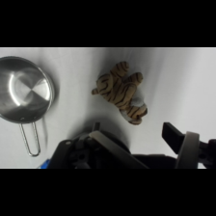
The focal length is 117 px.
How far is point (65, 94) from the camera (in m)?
0.287
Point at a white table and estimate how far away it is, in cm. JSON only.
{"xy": [183, 77], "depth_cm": 29.5}
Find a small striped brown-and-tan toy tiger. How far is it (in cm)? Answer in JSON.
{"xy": [121, 92], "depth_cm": 23.3}
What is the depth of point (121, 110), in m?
0.265
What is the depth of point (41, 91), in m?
0.281
